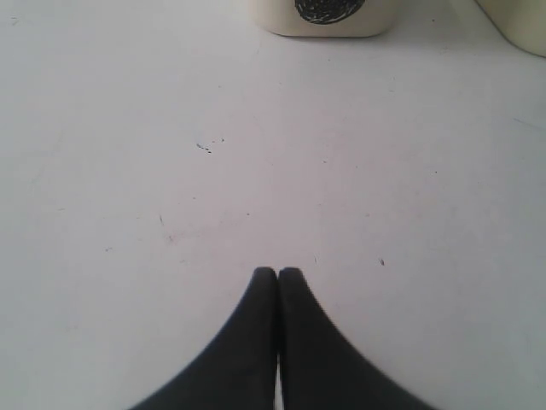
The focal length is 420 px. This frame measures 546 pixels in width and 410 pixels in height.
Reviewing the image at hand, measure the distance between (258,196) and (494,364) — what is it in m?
0.162

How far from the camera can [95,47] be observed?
15.39 inches

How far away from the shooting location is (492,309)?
0.237 metres

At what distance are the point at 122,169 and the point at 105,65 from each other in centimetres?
13.4

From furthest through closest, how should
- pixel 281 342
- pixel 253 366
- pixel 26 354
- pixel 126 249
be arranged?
pixel 126 249 > pixel 26 354 > pixel 281 342 > pixel 253 366

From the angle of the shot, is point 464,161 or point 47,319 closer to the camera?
point 47,319

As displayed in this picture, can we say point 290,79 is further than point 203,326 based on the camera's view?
Yes

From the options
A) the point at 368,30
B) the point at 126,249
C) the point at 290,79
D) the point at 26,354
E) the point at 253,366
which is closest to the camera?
the point at 253,366

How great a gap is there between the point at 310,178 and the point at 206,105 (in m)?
0.112

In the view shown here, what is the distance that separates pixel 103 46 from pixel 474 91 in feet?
1.130

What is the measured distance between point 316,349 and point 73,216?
0.733ft

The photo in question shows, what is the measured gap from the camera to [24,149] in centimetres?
29.5

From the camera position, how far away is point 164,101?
0.345 meters

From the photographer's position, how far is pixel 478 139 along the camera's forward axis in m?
0.341

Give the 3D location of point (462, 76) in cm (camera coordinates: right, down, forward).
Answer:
(18.3, -10.5, 40.4)

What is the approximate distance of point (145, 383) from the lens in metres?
0.196

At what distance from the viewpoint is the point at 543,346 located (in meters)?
0.224

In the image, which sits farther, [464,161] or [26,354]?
[464,161]

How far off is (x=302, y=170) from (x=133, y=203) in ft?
0.385

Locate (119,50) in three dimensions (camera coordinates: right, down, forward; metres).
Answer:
(-0.141, -0.125, 0.390)

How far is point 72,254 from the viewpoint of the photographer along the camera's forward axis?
0.241 metres

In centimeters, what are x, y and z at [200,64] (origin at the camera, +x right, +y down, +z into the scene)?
(-6.5, -11.1, 38.6)

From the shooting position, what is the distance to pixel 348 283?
0.791ft
